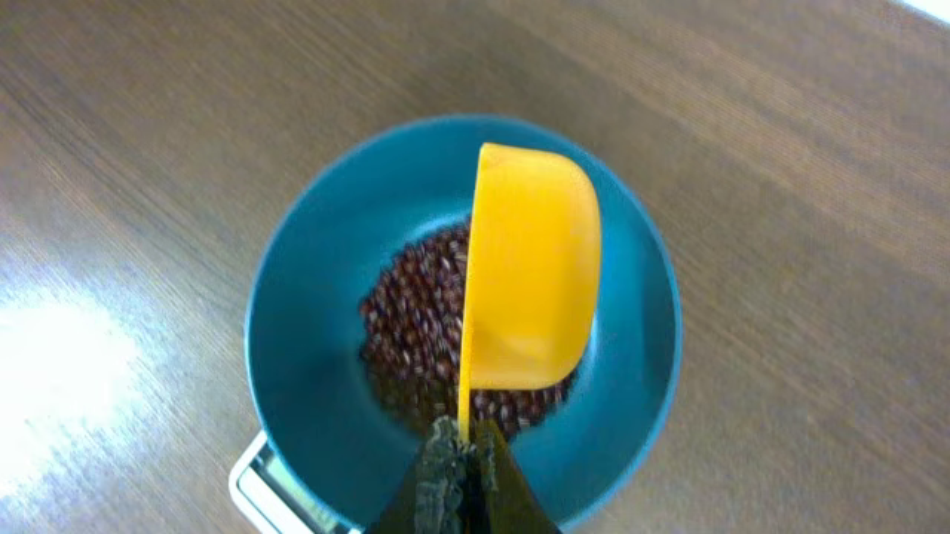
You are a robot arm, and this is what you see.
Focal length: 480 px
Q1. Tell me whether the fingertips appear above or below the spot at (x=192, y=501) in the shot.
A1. Above.

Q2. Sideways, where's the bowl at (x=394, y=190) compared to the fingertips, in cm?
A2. Left 4 centimeters.

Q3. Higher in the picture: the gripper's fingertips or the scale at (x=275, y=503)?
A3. The gripper's fingertips.

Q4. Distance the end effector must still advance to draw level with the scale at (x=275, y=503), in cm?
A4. About 11 centimeters.

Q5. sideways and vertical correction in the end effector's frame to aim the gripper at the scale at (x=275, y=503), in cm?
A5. Left 11 centimeters, down 15 centimeters.

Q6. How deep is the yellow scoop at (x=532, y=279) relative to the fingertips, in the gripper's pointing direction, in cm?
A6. About 2 centimeters.

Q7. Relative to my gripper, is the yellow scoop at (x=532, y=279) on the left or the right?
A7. Right.

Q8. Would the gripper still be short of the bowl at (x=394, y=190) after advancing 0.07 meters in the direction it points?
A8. Yes.

